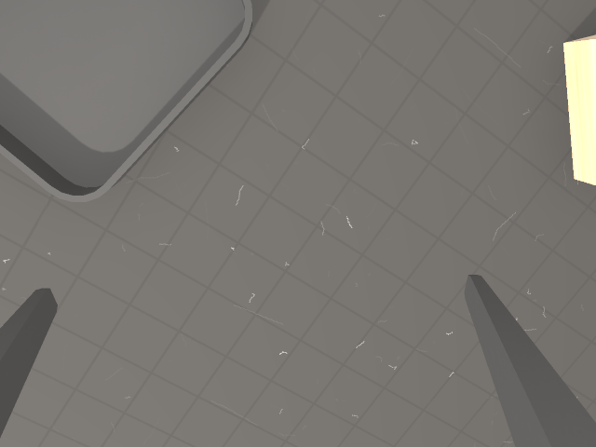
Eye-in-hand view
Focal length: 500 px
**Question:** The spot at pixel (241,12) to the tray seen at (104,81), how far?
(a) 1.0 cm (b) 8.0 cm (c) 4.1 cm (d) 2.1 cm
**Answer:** b

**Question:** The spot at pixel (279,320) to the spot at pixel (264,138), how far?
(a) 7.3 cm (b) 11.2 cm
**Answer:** b

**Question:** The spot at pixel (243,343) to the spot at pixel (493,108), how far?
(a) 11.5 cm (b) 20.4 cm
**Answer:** b

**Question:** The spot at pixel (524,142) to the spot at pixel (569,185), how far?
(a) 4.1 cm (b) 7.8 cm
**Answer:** a

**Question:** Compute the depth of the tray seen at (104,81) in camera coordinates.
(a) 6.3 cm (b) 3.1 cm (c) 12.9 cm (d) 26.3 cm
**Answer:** d

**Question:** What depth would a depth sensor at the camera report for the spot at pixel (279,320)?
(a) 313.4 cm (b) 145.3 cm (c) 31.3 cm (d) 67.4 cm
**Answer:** c

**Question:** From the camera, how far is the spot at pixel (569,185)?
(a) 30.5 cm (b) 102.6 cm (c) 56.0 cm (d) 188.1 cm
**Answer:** a

